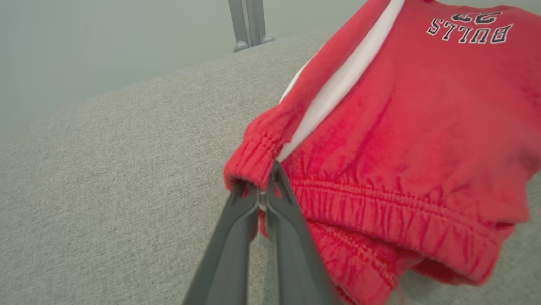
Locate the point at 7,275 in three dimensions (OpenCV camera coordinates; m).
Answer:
(-0.171, 0.080, 0.141)

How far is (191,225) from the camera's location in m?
0.154

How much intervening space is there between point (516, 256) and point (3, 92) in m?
0.790

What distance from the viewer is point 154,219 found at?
15.8 centimetres

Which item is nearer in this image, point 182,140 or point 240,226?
point 240,226

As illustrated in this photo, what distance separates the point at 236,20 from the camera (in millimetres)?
590

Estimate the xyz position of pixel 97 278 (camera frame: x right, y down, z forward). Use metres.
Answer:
(-0.102, 0.074, 0.136)

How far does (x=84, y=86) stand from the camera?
0.535 m

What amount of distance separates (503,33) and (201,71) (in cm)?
28.9

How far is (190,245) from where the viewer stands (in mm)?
146

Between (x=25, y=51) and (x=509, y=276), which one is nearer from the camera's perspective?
(x=509, y=276)

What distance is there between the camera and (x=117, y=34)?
1.641ft

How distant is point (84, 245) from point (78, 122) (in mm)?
162

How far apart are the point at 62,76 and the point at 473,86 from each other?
688mm

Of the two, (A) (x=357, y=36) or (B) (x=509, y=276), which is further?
(A) (x=357, y=36)

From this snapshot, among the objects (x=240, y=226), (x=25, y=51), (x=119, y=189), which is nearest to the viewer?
(x=240, y=226)

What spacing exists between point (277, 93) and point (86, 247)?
193 millimetres

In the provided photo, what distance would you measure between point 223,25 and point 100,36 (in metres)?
0.268

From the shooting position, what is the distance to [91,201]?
0.173 m

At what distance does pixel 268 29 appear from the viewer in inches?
24.81

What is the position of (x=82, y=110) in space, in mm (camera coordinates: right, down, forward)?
(-216, -48, 269)

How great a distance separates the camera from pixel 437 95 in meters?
0.171

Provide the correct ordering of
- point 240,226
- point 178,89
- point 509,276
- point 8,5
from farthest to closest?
point 8,5 > point 178,89 > point 509,276 > point 240,226
